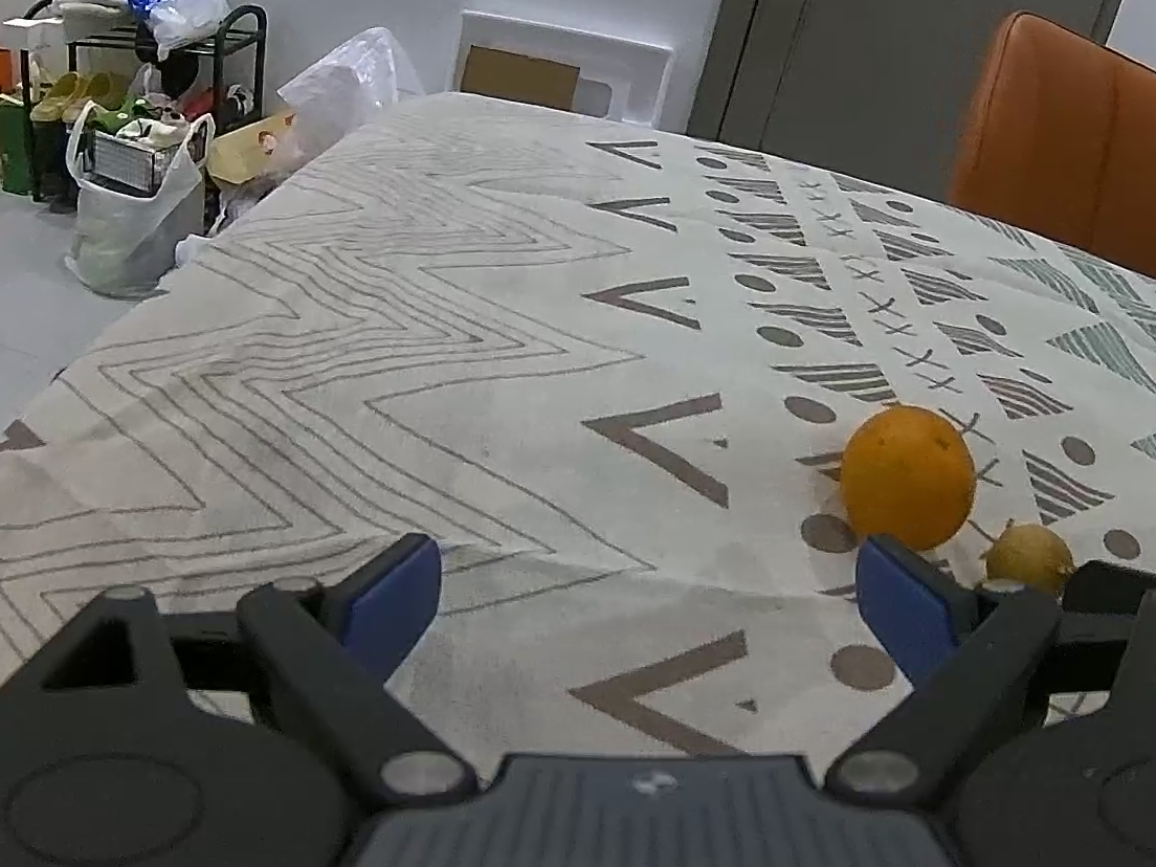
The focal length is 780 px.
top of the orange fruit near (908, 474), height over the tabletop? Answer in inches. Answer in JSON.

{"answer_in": 1.3}

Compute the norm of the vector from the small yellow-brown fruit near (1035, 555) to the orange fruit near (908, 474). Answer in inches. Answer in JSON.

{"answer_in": 1.8}

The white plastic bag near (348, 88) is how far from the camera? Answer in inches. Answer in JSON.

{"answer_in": 53.2}

